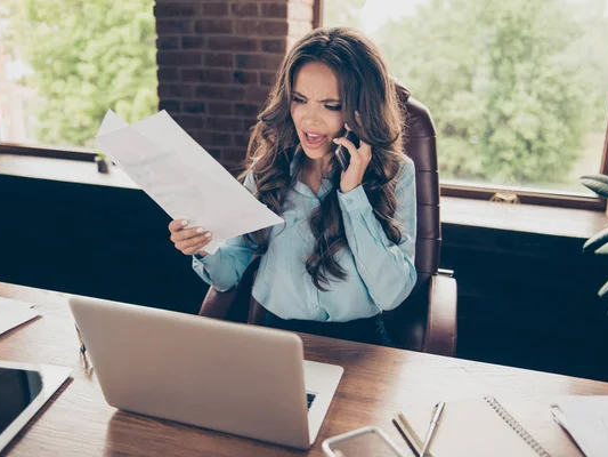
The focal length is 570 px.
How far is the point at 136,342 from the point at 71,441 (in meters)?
0.20

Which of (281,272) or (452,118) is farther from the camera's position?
(452,118)

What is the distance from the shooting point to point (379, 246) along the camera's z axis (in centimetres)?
135

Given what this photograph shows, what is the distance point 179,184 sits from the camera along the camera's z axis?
105 centimetres

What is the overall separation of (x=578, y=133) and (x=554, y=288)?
63 cm

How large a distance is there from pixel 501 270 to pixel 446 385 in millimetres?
1219

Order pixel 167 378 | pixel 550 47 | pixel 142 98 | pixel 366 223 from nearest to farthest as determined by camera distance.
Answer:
pixel 167 378 < pixel 366 223 < pixel 550 47 < pixel 142 98

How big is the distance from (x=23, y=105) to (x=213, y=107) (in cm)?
128

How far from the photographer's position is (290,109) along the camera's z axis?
1.48m

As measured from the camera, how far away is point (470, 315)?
223cm

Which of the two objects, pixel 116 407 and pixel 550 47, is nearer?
pixel 116 407

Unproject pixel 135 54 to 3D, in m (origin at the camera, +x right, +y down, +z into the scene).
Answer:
(-0.82, -0.85, 2.75)

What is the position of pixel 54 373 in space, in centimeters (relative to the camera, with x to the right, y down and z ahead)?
(-46, 26, 103)

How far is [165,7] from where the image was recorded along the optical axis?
2447mm

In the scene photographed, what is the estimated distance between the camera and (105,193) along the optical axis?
2.51 metres

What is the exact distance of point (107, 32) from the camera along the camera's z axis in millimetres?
2791

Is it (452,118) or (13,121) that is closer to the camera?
(452,118)

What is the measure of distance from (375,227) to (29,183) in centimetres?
195

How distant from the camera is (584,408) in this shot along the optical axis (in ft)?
3.10

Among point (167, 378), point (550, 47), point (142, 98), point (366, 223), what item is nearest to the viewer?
point (167, 378)

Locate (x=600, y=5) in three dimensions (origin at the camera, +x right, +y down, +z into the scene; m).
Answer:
(1.10, -0.83, 2.15)

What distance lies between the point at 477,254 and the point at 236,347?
1.57m

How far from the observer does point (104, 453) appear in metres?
0.83
